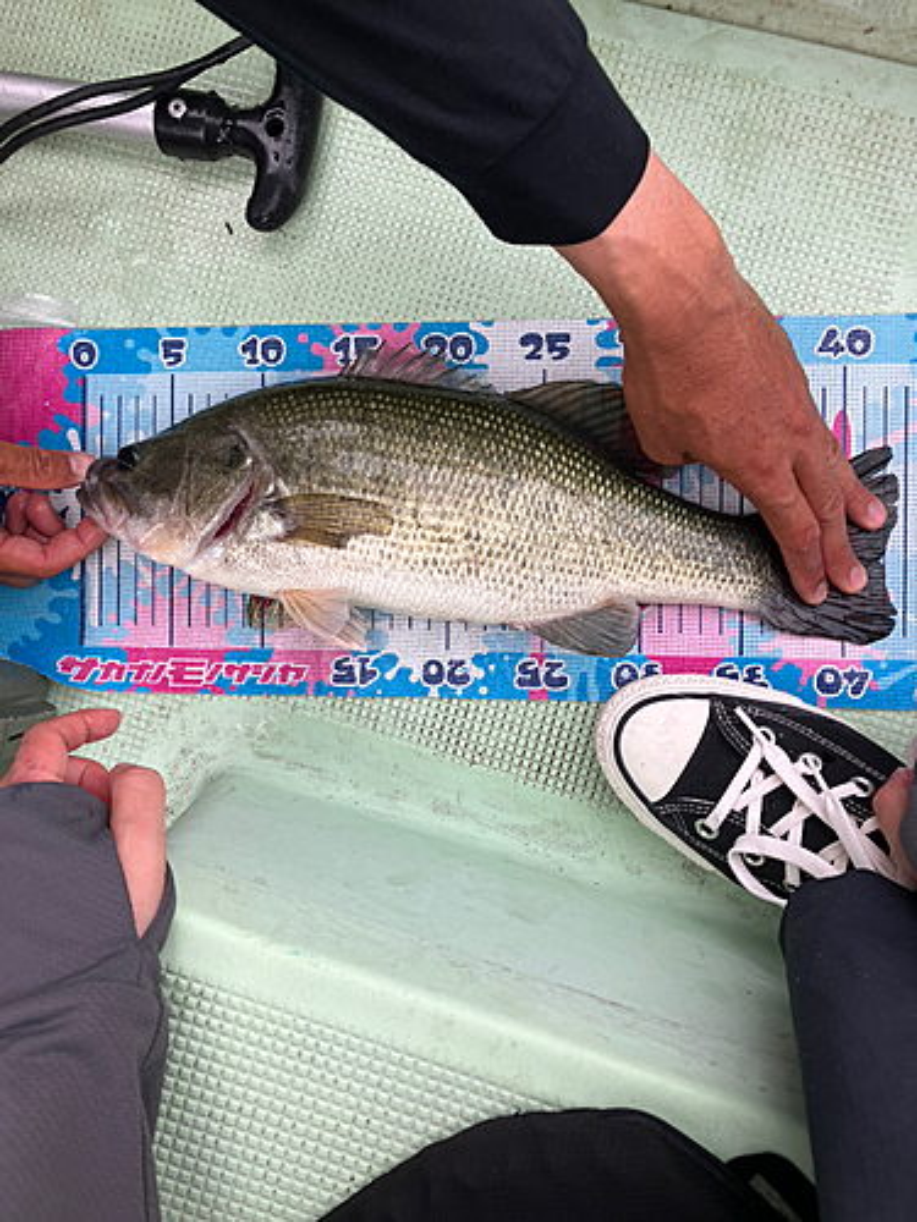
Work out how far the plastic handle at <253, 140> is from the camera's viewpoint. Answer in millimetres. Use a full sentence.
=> The estimated depth of the plastic handle at <253, 140> from the camera is 626 mm.
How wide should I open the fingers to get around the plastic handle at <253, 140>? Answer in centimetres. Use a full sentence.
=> The plastic handle at <253, 140> has a width of 8.4 cm.
